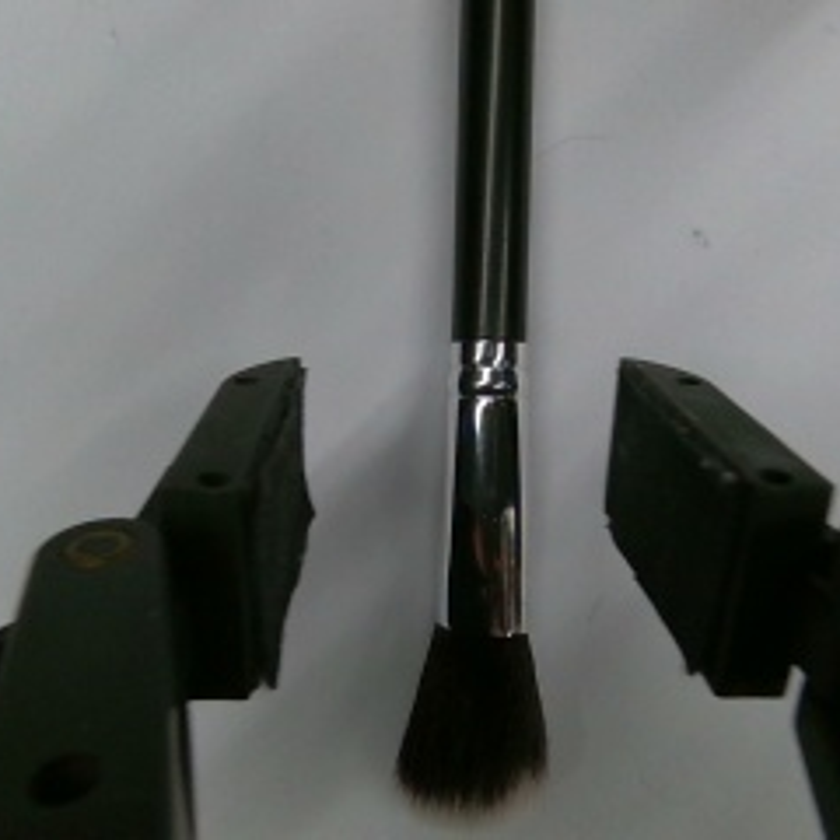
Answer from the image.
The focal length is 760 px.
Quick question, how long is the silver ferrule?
0.045m.
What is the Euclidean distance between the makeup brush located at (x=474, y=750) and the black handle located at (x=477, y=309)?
0.069m.
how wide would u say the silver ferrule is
0.011m.
